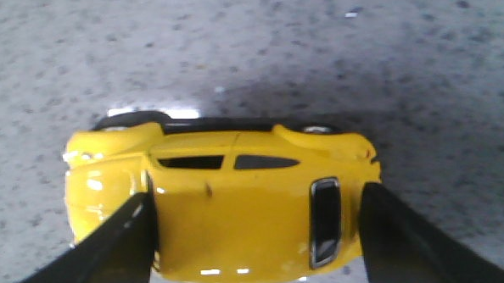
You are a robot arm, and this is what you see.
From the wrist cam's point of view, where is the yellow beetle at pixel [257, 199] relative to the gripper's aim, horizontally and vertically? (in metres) Left: 0.002 metres, up: 0.010 metres.
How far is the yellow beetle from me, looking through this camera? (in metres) ~0.108 metres.
